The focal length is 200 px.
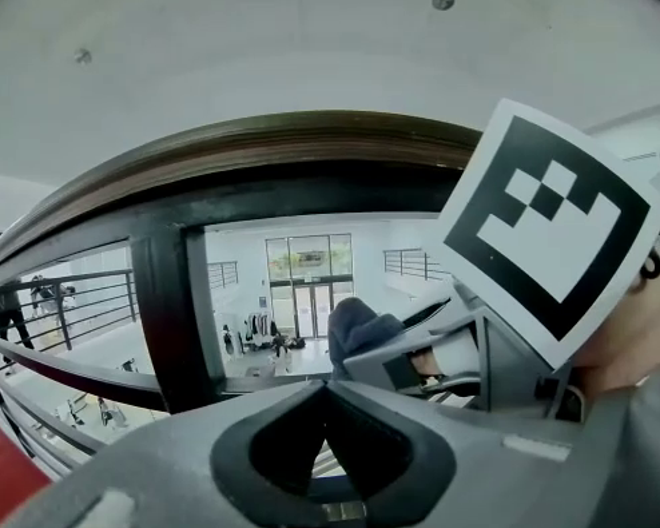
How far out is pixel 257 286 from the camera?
7.514 meters

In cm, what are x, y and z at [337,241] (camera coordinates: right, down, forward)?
(29.3, -90.5, 802.5)

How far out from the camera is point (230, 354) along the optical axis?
22.271ft

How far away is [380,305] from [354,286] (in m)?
1.319

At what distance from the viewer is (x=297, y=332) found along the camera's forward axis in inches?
313.25

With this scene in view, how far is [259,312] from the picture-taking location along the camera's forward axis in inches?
296.17

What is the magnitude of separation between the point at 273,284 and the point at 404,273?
4.871m

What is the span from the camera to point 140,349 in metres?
2.241

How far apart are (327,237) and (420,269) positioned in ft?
12.706

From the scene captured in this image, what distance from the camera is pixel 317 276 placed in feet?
26.260

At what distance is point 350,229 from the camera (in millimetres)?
7904

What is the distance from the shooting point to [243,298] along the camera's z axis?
7406 mm

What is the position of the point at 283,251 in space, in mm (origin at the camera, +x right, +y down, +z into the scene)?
(-1796, -487, 7817)

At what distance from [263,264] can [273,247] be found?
0.729 m

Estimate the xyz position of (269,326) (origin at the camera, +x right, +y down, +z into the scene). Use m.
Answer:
(-2.347, 2.406, 7.355)

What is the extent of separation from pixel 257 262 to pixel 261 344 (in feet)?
10.512

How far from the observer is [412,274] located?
5.779m

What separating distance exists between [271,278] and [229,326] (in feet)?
8.519
